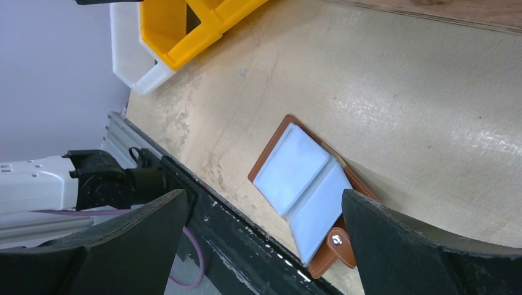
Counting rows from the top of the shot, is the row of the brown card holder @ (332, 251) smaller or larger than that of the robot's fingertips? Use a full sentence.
The row number is larger for the brown card holder @ (332, 251).
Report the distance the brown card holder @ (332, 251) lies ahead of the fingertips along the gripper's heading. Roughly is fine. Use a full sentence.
In the pointing direction, the distance still to close between the jaws and the brown card holder @ (332, 251) is 2 centimetres.
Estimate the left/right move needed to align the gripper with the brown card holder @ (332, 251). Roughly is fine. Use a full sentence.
The horizontal offset in the image from the tool tip to the brown card holder @ (332, 251) is 6 centimetres right.
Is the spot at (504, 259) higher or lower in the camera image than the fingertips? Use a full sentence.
The spot at (504, 259) is lower in the camera image.
